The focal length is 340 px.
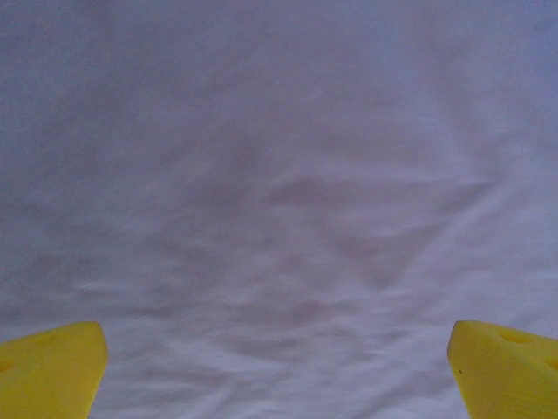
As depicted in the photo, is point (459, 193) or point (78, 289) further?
point (459, 193)

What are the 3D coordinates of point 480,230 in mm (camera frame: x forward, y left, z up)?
(164, -100, -10)

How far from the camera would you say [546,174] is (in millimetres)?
166

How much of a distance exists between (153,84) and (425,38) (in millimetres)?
97

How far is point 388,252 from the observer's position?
0.493ft

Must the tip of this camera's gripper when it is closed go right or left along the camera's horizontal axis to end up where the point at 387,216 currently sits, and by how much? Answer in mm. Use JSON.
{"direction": "right", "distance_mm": 47}

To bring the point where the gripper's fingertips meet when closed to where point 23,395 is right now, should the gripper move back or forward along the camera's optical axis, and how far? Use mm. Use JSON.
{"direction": "back", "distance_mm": 28}

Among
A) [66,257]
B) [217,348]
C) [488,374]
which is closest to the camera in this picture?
[488,374]

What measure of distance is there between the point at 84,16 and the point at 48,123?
0.101 ft

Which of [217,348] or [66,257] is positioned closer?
[66,257]

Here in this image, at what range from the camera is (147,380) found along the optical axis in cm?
13.2

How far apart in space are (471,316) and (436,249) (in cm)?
5.5

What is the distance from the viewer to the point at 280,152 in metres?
0.120

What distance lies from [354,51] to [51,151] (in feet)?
0.333

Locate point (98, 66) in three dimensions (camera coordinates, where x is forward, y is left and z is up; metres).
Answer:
(0.096, 0.049, 0.041)

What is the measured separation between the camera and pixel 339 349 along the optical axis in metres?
0.159

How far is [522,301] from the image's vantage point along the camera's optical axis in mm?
193

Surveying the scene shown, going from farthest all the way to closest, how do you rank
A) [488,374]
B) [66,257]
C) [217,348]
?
[217,348]
[66,257]
[488,374]

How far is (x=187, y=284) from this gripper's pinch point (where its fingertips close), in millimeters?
46

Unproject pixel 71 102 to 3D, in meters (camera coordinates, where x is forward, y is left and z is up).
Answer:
(0.096, 0.058, 0.031)

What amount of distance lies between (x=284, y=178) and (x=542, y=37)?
0.405 feet

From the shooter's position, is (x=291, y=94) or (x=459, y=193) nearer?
(x=291, y=94)

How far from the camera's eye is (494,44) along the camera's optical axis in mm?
134

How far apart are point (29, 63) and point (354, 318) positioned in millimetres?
150

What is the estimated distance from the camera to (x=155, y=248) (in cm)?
11.7

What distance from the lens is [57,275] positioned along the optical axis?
11.0 cm

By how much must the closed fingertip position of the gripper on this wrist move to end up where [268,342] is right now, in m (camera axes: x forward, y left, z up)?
(0.052, 0.003, -0.021)
